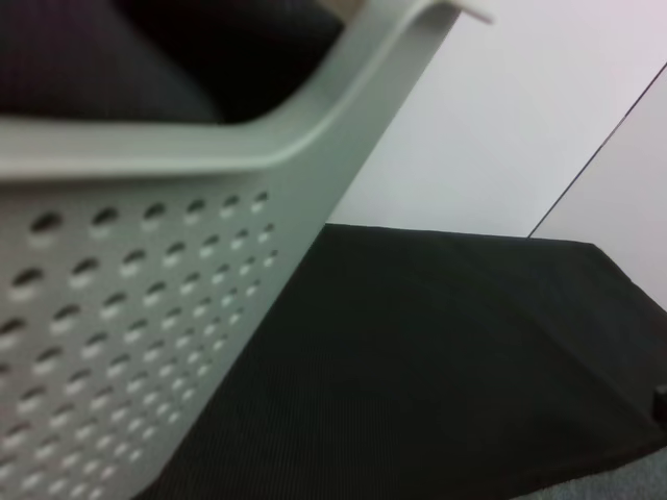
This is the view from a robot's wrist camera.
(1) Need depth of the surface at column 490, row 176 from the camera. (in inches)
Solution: It's 28.6 inches away.
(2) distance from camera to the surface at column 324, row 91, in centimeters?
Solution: About 12.1 centimeters from the camera.
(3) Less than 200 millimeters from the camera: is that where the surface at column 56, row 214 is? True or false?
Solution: true
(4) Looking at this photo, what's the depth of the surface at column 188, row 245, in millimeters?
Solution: Around 127 millimeters.
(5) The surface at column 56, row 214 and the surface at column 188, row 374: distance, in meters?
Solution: roughly 0.092 meters
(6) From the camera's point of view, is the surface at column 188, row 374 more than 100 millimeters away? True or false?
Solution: true
